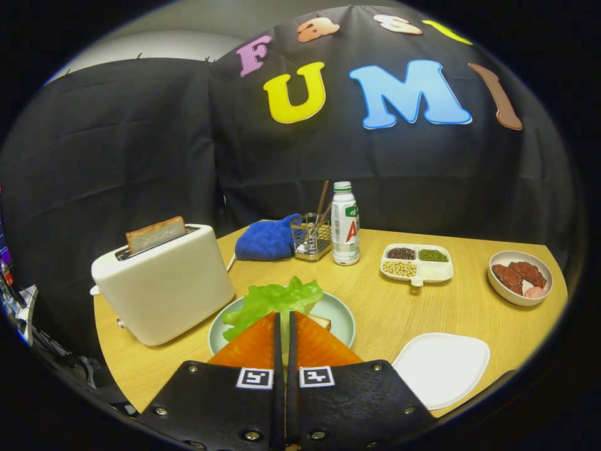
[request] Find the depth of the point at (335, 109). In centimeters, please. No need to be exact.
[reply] 61 cm
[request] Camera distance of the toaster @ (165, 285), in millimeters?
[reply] 234 mm
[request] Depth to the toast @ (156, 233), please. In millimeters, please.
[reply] 279 mm
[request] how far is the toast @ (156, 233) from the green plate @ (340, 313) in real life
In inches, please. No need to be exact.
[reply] 13 in
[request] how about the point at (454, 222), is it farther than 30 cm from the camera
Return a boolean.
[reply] true
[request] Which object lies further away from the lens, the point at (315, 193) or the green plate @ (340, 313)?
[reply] the point at (315, 193)
